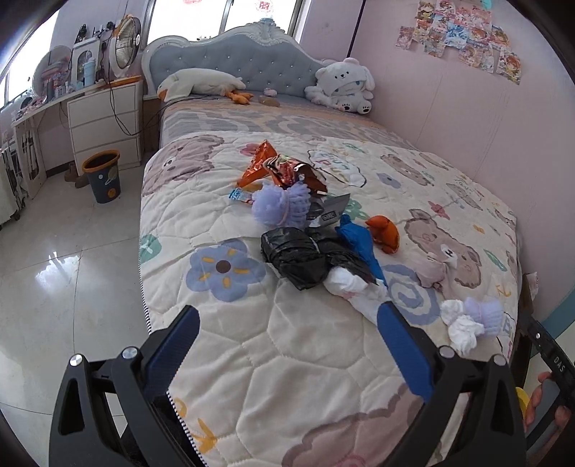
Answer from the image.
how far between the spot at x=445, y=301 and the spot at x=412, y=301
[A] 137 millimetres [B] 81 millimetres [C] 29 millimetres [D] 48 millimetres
[D] 48 millimetres
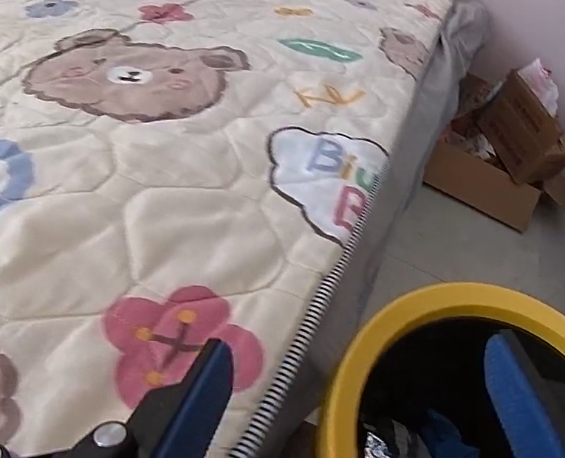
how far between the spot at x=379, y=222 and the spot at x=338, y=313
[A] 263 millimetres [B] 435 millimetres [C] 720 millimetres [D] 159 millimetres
[D] 159 millimetres
